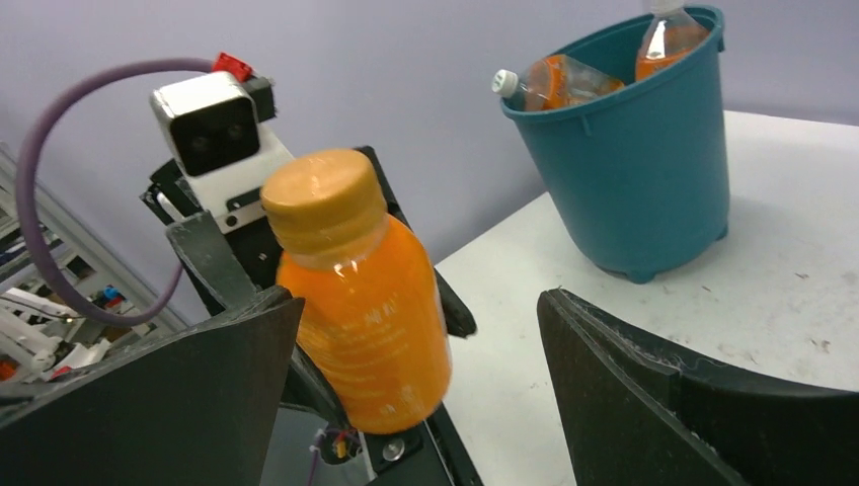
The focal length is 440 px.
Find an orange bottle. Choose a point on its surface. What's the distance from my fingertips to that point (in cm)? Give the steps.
Where the fingertips would meet: pixel (417, 296), depth ≈ 14.9 cm
Orange bottle: pixel (356, 265), depth ≈ 14.8 cm
Ahead = object depth − fingertip depth = 14.8 − 14.9 = -0.1 cm
Right of the fingertips ≈ -2.1 cm
Down from the fingertips ≈ -1.0 cm
Total distance = √(ahead² + right² + down²) = √((-0.1)² + (-2.1)² + (-1.0)²) = 2.3 cm
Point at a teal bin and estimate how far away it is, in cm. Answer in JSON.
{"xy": [627, 149], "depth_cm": 45.3}
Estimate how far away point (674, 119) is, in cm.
43.4
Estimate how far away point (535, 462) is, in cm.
46.0
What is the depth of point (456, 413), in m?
0.56
